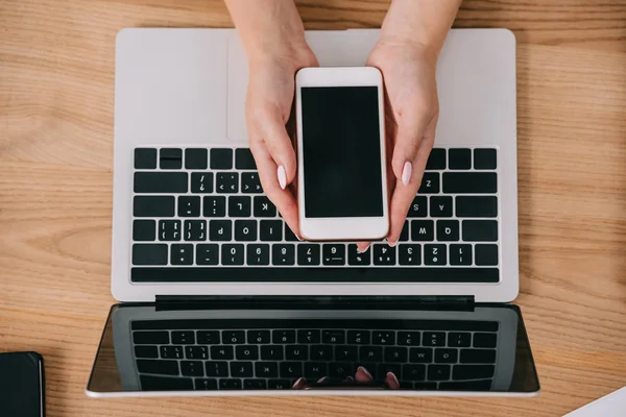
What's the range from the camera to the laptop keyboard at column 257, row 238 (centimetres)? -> 69.1
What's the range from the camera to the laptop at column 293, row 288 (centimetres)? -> 68.9
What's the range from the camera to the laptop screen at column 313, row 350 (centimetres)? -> 67.3
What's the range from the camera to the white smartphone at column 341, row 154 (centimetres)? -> 65.7
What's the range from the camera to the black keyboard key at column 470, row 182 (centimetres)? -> 69.5
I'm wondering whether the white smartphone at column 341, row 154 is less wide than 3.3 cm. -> nope
